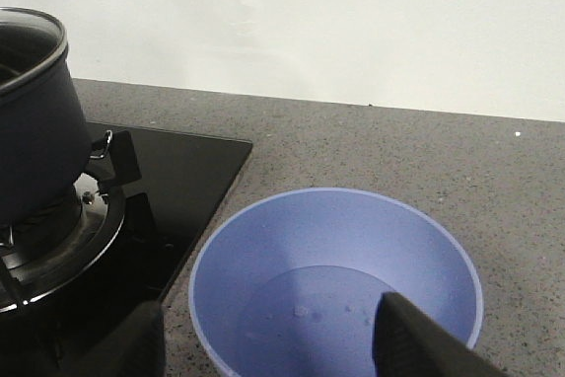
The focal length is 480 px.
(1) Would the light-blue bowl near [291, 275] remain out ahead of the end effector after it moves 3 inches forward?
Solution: Yes
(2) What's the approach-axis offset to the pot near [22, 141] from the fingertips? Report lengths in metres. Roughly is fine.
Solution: Roughly 0.18 metres
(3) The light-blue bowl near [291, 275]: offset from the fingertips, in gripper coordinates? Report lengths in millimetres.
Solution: Right: 15 millimetres / down: 89 millimetres / forward: 185 millimetres
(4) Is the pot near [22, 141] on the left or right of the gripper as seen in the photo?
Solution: Left
